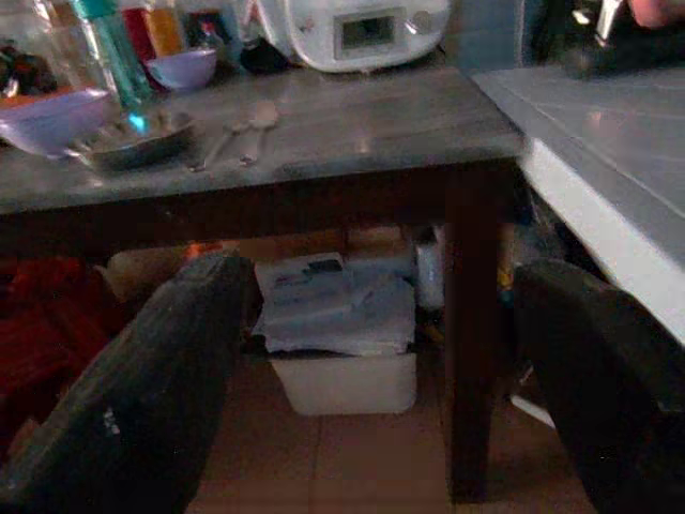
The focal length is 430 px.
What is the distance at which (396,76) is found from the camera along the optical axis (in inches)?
28.65

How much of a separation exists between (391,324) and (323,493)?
36.5cm

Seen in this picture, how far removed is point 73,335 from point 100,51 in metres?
0.517

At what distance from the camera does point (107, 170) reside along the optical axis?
49.4cm

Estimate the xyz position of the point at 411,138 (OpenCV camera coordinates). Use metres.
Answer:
(0.072, -0.115, 0.448)

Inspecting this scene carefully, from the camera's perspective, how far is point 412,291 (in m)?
0.976

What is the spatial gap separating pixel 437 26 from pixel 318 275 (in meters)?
0.583

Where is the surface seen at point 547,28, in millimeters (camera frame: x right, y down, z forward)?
(399, -429, 840)

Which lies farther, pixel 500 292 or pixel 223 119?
pixel 223 119

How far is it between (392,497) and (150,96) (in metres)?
0.924

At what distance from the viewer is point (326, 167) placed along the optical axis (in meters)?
0.423

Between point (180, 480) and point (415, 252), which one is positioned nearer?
point (180, 480)

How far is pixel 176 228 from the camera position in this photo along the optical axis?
0.479 meters

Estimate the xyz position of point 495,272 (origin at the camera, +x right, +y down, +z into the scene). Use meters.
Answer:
(0.176, 0.025, 0.499)

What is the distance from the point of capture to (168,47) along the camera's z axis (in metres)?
0.949

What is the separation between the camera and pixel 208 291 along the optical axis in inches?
3.04

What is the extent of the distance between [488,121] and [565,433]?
0.429 metres

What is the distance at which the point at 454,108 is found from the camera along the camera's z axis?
0.521 metres

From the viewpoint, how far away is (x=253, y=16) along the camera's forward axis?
3.069 ft

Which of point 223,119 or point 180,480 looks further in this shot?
point 223,119

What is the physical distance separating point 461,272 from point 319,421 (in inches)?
26.41

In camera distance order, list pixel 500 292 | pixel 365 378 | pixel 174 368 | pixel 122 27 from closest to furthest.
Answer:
pixel 174 368 < pixel 500 292 < pixel 122 27 < pixel 365 378

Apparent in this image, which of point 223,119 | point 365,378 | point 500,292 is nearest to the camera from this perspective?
point 500,292
